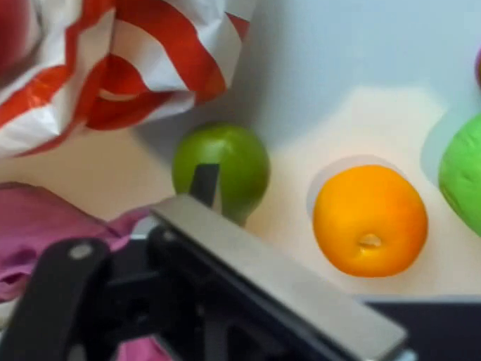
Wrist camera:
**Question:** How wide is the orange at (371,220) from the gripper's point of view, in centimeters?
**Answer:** 8cm.

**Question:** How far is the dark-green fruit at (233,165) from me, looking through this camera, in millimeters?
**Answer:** 323mm.

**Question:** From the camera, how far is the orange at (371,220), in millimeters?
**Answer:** 327mm.

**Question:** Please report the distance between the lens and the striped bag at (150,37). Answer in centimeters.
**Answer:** 31cm.

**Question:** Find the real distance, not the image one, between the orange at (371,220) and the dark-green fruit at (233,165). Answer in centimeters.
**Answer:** 9cm.

